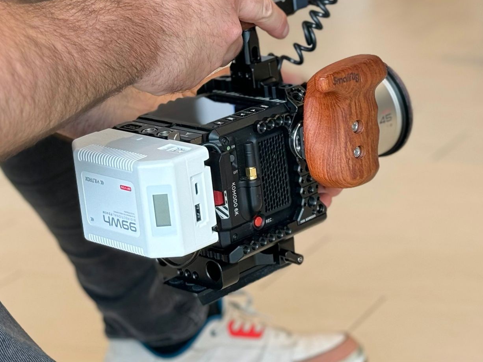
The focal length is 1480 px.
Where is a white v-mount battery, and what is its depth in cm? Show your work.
Pixel: (144, 194)
Edges: (72, 145), (217, 235)
Apparent size = sqrt((217 - 72)^2 + (235 - 145)^2) = 171 px
True size ≈ 11.0 cm
Depth = focal length * true size / apparent size = 1480 * 11.0 / 171 = 95.2 cm
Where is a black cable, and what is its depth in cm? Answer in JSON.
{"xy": [323, 7], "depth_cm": 114.4}
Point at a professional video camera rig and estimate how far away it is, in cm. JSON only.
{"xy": [247, 116], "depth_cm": 101.3}
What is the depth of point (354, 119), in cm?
100.8
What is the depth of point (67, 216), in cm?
131.0
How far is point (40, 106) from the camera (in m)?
0.90
